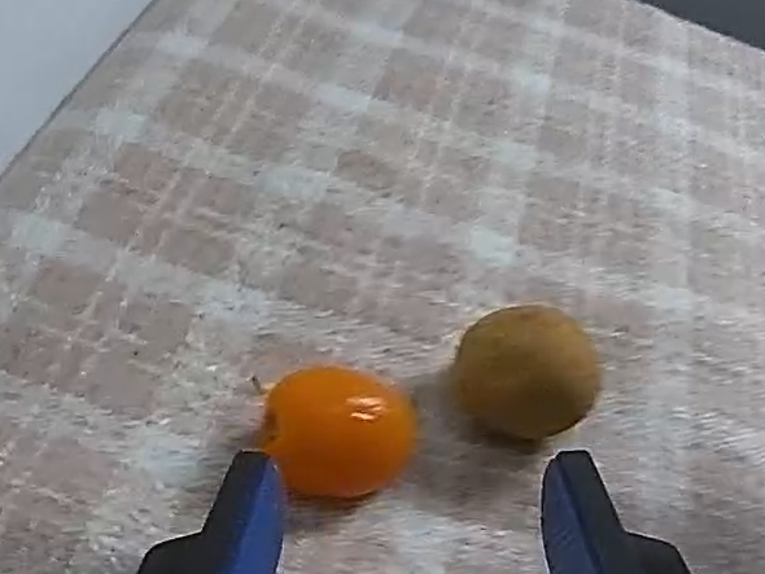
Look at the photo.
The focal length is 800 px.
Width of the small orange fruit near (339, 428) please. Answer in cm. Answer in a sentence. A gripper closing on the small orange fruit near (339, 428) needs an opening of about 2.7 cm.
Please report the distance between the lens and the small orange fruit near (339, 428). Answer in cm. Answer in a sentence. The depth of the small orange fruit near (339, 428) is 13.4 cm.
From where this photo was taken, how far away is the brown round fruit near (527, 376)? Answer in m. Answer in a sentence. The brown round fruit near (527, 376) lies at roughly 0.150 m from the camera.
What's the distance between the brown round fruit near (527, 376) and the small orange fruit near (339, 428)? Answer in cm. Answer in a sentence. The distance from the brown round fruit near (527, 376) to the small orange fruit near (339, 428) is 3.9 cm.
